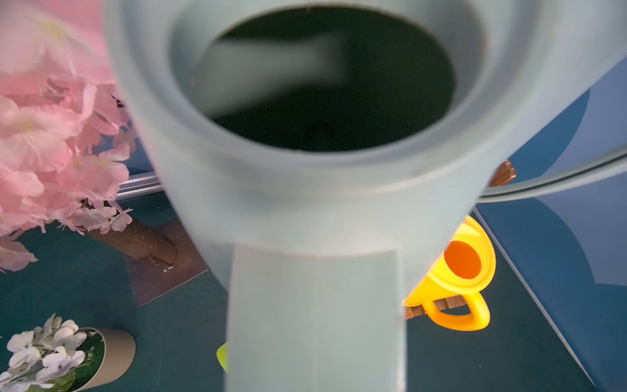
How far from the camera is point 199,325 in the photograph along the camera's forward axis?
41.5 centimetres

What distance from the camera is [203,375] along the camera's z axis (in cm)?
38.4

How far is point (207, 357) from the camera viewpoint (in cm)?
39.5

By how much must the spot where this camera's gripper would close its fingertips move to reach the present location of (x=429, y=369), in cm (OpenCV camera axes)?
(22.5, 23.7, 31.8)

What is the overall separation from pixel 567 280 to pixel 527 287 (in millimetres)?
91

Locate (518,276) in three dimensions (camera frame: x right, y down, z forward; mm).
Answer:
(476, 148, 500)

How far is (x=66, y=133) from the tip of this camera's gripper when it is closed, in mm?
162

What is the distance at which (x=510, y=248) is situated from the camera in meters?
0.57

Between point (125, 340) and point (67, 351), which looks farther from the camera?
point (125, 340)

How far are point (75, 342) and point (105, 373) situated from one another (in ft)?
0.26

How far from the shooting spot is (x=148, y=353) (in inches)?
15.41

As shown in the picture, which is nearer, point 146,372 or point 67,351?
point 67,351

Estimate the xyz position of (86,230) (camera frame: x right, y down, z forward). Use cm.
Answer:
(-27.6, 2.6, 27.0)

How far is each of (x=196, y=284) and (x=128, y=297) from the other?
12.5 centimetres

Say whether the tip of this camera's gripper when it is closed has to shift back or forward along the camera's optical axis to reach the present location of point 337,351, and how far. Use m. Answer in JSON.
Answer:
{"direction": "back", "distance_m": 0.049}

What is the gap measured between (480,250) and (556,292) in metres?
0.50

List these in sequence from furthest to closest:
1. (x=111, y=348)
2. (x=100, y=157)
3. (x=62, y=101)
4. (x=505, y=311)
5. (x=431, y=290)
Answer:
(x=505, y=311)
(x=111, y=348)
(x=431, y=290)
(x=100, y=157)
(x=62, y=101)

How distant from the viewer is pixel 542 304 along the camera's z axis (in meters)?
0.52

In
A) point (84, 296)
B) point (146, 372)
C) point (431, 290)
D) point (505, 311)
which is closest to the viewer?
point (431, 290)

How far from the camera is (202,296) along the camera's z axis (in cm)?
43.5

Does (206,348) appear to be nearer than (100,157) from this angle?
No

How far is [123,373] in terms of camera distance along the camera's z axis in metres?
0.38

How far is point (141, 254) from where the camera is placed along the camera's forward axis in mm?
376

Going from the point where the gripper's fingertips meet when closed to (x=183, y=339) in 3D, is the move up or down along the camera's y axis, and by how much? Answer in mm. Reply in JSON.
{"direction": "down", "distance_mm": 178}

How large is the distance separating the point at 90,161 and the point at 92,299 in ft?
1.39

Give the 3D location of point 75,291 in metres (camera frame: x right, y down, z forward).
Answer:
(-0.454, 0.152, 0.422)
